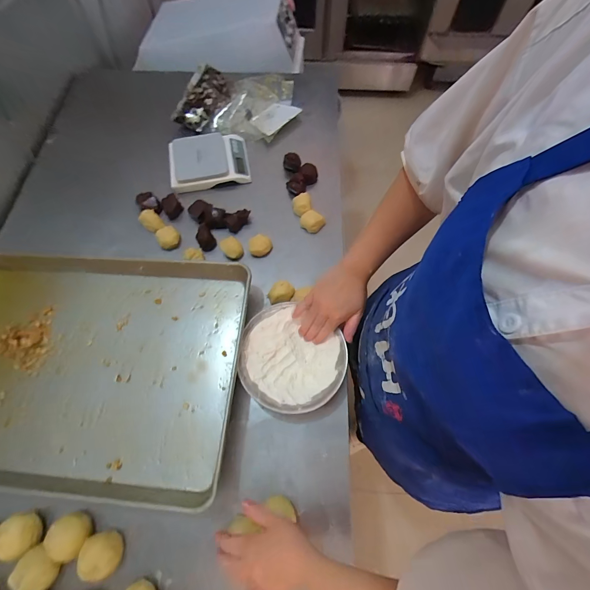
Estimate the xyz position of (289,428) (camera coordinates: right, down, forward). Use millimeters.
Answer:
(-10, 237, 536)

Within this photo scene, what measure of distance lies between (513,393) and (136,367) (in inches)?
22.41

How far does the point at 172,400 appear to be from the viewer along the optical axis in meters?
0.529

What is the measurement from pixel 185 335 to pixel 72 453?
0.833 feet

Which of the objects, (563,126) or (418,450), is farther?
(418,450)

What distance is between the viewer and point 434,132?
35.1 centimetres

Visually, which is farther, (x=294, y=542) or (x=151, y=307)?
(x=151, y=307)

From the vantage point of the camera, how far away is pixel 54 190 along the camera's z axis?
874 mm

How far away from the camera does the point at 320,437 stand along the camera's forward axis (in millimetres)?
529

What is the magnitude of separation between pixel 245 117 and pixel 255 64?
564 mm

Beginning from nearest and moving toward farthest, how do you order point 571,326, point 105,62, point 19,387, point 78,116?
1. point 571,326
2. point 19,387
3. point 78,116
4. point 105,62

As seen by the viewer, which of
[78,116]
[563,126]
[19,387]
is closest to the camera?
[563,126]

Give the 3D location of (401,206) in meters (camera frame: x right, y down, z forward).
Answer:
(0.160, -0.132, 0.453)

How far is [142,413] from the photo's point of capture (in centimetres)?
52.1

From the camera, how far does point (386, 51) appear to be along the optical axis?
1754mm

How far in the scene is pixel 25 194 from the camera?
2.759 feet

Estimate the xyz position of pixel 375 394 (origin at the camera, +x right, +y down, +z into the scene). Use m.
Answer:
(0.114, 0.142, 0.431)

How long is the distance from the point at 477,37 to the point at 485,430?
7.367ft

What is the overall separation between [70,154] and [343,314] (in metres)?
0.885

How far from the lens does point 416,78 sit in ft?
6.089

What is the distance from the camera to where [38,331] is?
0.592 meters

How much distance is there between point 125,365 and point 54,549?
0.269 metres
